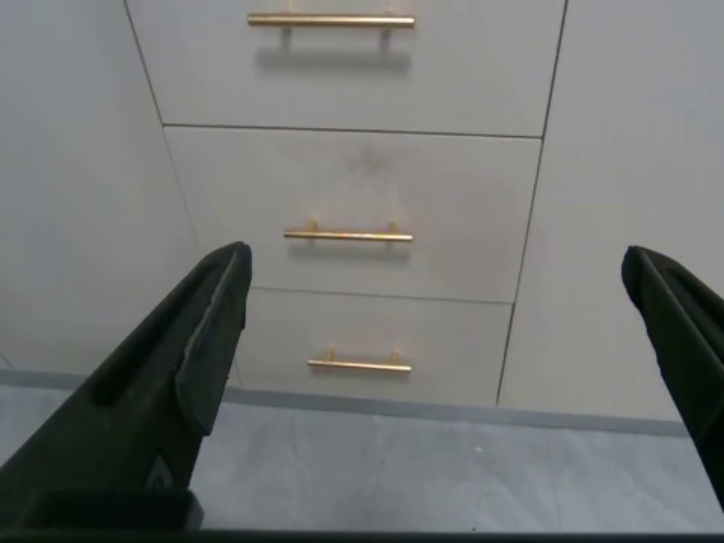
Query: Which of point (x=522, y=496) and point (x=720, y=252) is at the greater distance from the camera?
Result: point (x=522, y=496)
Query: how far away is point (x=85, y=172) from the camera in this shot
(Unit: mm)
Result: 607 mm
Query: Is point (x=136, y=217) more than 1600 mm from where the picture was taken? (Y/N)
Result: N
